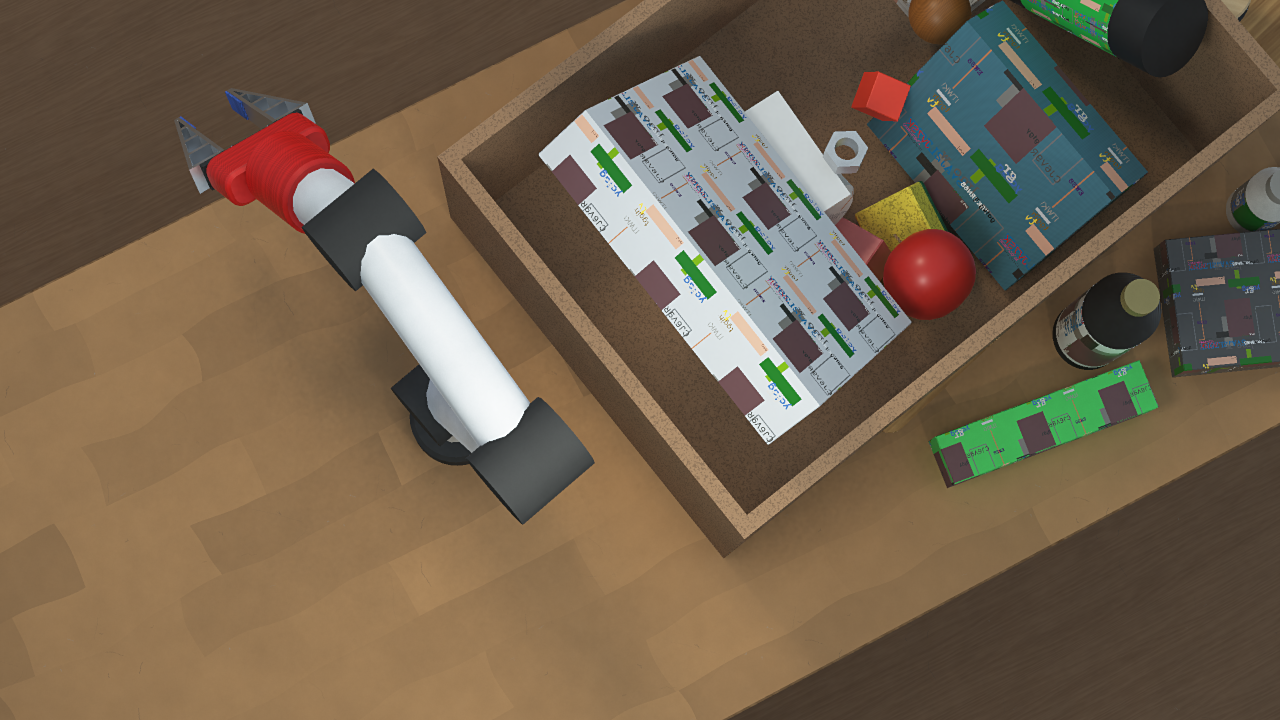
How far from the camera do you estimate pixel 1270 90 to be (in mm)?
1809

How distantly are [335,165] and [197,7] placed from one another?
106.9 centimetres

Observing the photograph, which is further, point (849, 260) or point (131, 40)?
point (131, 40)

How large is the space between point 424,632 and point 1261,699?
1130mm

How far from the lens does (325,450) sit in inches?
76.47

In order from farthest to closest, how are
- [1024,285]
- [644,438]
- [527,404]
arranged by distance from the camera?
1. [1024,285]
2. [644,438]
3. [527,404]

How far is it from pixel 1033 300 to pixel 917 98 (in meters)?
0.26

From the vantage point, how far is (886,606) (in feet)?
6.36

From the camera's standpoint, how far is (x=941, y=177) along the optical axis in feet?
6.37

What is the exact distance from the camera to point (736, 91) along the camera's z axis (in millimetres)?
2005

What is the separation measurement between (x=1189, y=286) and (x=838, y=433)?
13.61 inches

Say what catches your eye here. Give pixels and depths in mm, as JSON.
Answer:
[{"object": "bottle", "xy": [1107, 321], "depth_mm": 1836}, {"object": "nut", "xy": [848, 140], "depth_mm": 1839}]

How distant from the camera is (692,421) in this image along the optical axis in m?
1.95

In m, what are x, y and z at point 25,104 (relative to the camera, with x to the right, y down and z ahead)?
(-0.744, -0.309, 2.606)

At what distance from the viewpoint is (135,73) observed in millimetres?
2617

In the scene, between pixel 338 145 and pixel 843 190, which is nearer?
pixel 843 190

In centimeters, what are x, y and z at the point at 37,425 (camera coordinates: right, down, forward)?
(-54.2, 5.9, 193.6)

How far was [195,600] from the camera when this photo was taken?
6.288 ft
